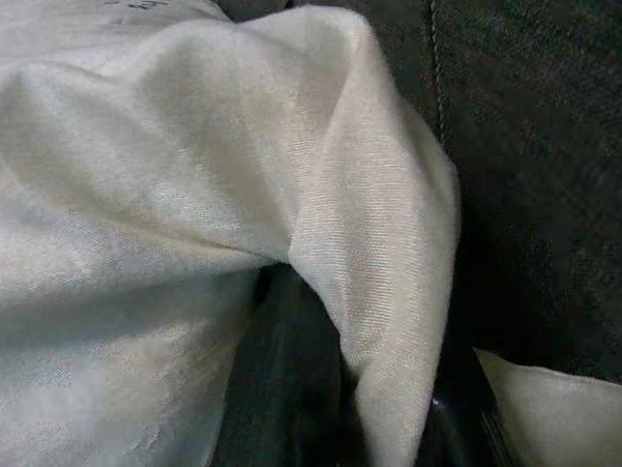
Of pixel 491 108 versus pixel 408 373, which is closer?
pixel 408 373

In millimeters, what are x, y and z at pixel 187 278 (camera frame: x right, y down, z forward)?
(-21, 8, 72)

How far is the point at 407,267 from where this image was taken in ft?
0.200

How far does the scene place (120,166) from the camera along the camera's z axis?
6.9 cm

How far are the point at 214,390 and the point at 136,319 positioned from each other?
19 millimetres

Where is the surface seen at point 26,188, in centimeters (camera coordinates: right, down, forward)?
(-4.7, -0.7, 6.9)

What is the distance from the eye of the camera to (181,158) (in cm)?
7.0

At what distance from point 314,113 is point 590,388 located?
0.230ft

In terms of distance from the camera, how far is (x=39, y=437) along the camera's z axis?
0.237 feet

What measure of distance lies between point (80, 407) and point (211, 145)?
1.99 inches

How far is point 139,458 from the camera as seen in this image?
7.2 centimetres

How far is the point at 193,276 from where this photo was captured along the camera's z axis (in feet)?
0.237

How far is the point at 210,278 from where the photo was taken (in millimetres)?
74

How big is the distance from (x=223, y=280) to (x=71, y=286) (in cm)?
2.4

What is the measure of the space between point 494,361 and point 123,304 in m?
0.072

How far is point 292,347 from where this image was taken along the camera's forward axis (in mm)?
63

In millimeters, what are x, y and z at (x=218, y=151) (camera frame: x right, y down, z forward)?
(-16, -14, 72)

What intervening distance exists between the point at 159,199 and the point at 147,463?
1.79 inches

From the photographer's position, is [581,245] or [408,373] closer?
[408,373]

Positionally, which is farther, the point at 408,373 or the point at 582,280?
the point at 582,280

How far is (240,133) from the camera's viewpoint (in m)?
0.073
